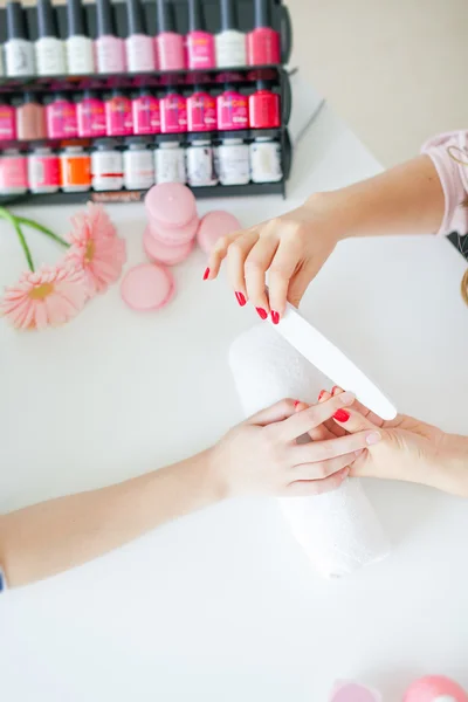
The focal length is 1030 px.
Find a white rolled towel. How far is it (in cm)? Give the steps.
Pixel: (325, 513)
Opposite edges: (250, 330), (356, 569)
Size in pixels = sqrt((356 - 250)^2 + (569 - 330)^2) = 261 px
Real size ≈ 25.4 cm
Depth = focal length * real size / size in pixels = 1030 * 25.4 / 261 = 100.2 cm
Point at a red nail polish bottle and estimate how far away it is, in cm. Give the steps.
Pixel: (263, 108)
Opposite edges: (262, 81), (265, 128)
Size in pixels = sqrt((265 - 262)^2 + (128 - 81)^2) = 47 px
Real size ≈ 5.0 cm
Depth = focal length * real size / size in pixels = 1030 * 5.0 / 47 = 109.6 cm
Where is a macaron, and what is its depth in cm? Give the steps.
Pixel: (148, 287)
Opposite edges: (121, 293), (173, 281)
Size in pixels = sqrt((173 - 121)^2 + (293 - 281)^2) = 53 px
Real size ≈ 5.8 cm
Depth = focal length * real size / size in pixels = 1030 * 5.8 / 53 = 112.7 cm
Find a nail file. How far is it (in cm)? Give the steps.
Pixel: (332, 362)
Opposite edges: (282, 317), (394, 417)
Size in pixels = sqrt((394 - 282)^2 + (417 - 317)^2) = 150 px
Real size ≈ 13.6 cm
Depth = focal length * real size / size in pixels = 1030 * 13.6 / 150 = 93.4 cm
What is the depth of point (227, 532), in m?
1.035
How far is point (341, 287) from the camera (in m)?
1.122
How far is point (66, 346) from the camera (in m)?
1.112
